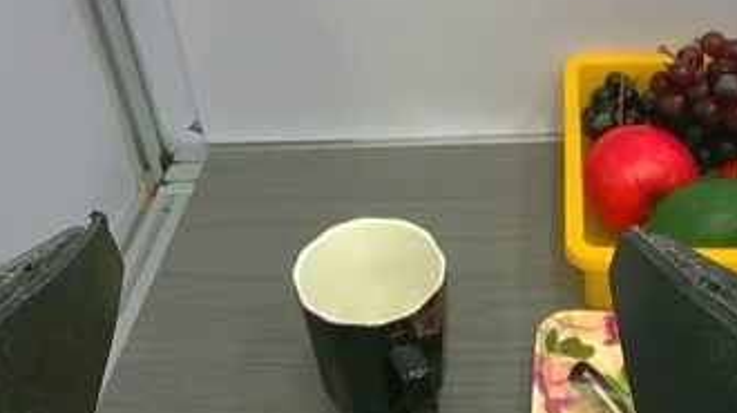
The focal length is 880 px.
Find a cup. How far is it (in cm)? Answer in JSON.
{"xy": [371, 282], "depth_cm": 51.9}
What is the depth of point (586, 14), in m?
0.705
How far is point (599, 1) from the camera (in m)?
0.698
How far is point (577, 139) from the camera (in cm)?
64.2
